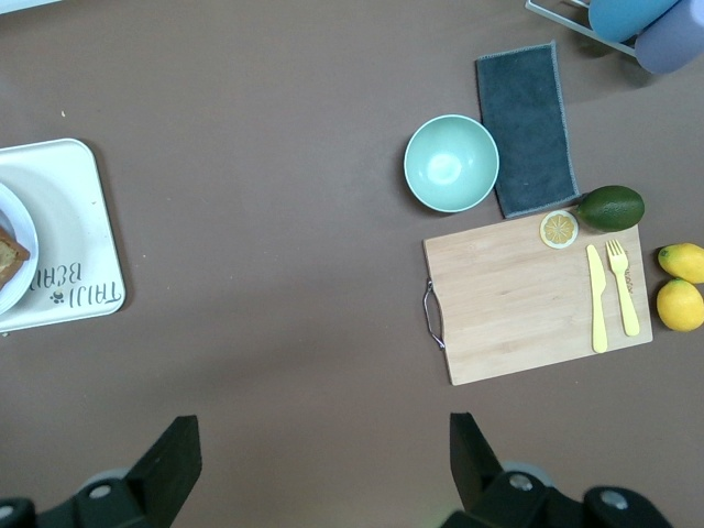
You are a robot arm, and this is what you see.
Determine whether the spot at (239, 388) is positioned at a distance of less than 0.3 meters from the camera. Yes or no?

No

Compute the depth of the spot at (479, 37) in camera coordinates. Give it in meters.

0.621 meters

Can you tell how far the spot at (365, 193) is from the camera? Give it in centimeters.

64.1 centimeters

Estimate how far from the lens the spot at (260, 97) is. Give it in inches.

24.5 inches

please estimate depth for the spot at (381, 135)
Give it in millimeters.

632 millimeters

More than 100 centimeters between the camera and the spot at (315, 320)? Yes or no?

No

